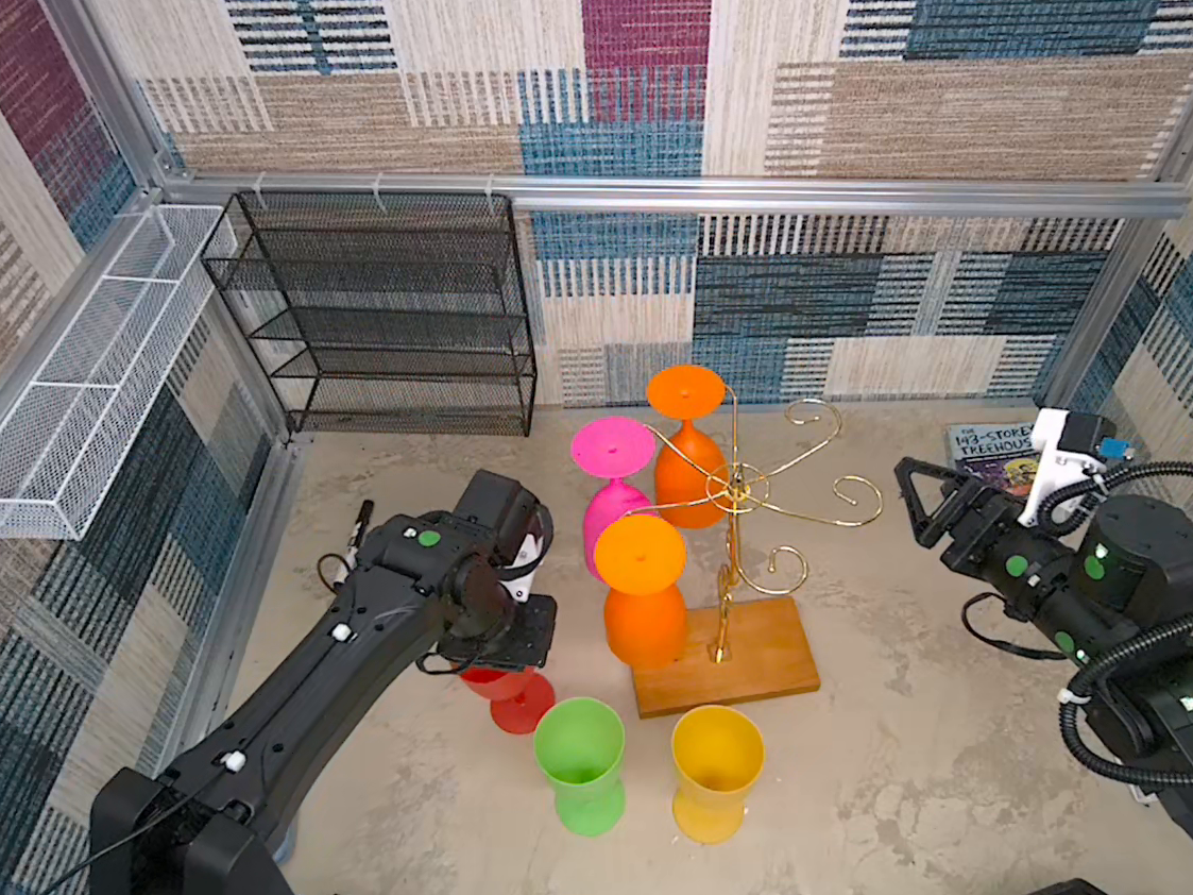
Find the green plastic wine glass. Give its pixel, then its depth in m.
(580, 742), 0.793 m
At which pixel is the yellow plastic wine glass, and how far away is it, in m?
(718, 750), 0.792 m
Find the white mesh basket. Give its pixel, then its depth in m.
(48, 462), 0.720 m
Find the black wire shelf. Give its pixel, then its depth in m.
(370, 314), 1.125 m
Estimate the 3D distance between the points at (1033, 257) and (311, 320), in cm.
99.1
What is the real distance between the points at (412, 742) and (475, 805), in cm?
10.6
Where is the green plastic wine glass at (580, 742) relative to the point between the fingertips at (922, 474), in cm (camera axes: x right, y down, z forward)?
-29.9, 26.1, 10.6
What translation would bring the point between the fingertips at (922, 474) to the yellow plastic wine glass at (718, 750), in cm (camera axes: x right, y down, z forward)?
-16.3, 27.0, 10.5
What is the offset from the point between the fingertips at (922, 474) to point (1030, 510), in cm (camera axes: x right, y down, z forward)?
4.5, 2.8, -9.8
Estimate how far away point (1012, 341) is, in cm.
119.5
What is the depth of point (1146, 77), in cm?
89.8
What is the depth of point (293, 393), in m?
1.221
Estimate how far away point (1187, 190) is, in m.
0.966
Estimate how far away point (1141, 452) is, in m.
1.066
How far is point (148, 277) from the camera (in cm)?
89.9
